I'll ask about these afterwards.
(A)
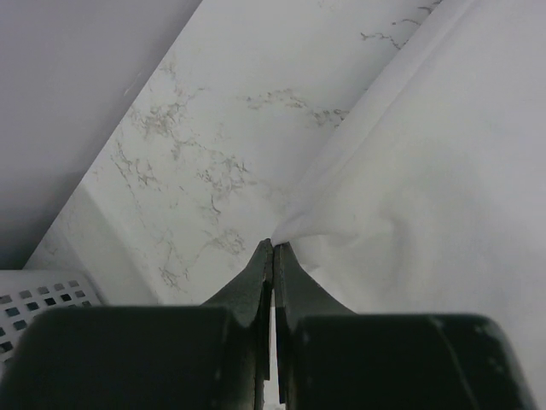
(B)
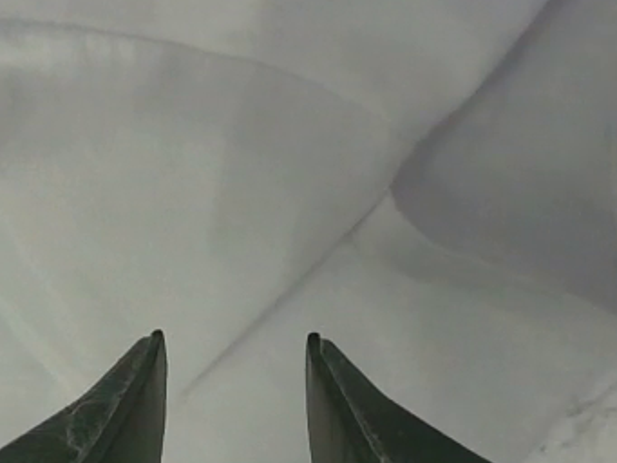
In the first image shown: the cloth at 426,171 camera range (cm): 17.3
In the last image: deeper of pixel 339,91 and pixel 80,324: pixel 80,324
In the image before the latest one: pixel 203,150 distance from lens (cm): 23.1
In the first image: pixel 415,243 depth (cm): 17.7
